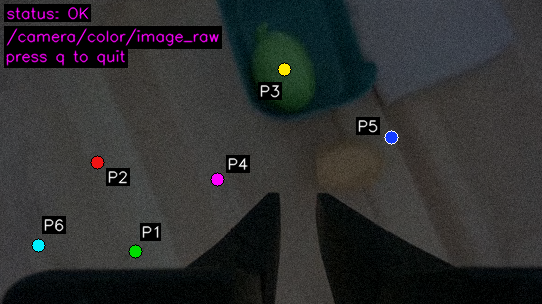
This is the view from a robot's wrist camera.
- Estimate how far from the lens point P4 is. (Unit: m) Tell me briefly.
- I'd estimate 0.295 m.
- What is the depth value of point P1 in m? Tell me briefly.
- Point P1 sits about 0.294 m away.
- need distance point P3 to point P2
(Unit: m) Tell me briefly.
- Roughly 0.207 m.
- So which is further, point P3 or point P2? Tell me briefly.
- Point P2, it's more distant.
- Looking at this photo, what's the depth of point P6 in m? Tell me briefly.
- Maybe 0.298 m.
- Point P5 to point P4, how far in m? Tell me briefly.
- ~0.174 m
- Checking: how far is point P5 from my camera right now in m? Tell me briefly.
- Close to 0.291 m.
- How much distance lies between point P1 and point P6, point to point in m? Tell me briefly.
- Around 0.100 m.
